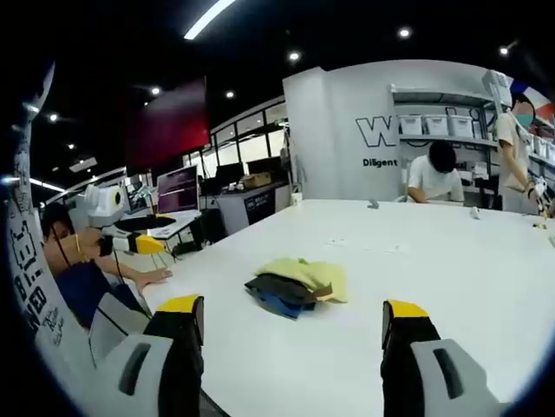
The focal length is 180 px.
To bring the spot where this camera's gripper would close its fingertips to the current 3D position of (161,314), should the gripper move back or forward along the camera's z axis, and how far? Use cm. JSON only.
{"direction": "back", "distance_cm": 5.6}

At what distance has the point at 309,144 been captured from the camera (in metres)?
2.677

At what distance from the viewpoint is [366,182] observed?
2592mm

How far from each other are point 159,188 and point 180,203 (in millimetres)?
219

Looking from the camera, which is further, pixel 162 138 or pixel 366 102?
pixel 366 102

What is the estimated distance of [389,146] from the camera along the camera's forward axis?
2212 millimetres

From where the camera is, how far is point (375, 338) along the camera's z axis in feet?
0.813

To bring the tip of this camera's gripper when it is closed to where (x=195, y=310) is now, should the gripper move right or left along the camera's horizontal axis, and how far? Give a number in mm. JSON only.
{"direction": "left", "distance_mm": 61}

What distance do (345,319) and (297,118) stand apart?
2.933 metres

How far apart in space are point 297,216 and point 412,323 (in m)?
0.941

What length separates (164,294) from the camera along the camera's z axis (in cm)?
43.6

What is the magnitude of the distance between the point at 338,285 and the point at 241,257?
1.193 feet

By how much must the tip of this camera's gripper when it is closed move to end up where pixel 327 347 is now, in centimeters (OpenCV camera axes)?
(5.8, 16.7, 12.9)

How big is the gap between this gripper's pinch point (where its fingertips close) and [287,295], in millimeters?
269

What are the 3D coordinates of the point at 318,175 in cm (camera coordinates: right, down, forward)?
(48.3, -67.1, 276.4)

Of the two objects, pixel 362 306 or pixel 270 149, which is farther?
pixel 270 149

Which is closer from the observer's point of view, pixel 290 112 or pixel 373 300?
pixel 373 300

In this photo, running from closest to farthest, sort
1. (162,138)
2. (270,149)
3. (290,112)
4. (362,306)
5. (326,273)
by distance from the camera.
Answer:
(362,306), (326,273), (162,138), (290,112), (270,149)

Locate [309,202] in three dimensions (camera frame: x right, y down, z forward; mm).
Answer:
(152, -110, 1281)

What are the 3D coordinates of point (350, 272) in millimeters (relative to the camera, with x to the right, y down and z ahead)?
(170, 144, 460)

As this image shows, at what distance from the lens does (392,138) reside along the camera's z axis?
214.8 cm

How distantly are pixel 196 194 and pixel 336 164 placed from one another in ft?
7.417

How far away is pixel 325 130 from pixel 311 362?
2771 millimetres

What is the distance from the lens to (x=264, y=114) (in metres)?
3.736

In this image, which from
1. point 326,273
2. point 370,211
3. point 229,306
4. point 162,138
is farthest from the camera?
point 370,211

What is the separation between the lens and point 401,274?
1.295 feet

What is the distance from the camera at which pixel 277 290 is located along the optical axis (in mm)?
390
